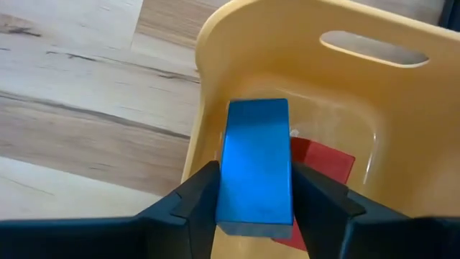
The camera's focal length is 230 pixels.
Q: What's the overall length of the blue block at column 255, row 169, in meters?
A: roughly 0.058 meters
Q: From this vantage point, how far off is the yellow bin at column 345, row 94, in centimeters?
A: roughly 15.3 centimeters
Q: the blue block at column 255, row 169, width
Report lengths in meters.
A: roughly 0.028 meters
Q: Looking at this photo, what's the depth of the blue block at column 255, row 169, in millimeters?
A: roughly 92 millimeters
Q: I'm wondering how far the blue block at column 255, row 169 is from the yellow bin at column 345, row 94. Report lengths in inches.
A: roughly 3.8 inches
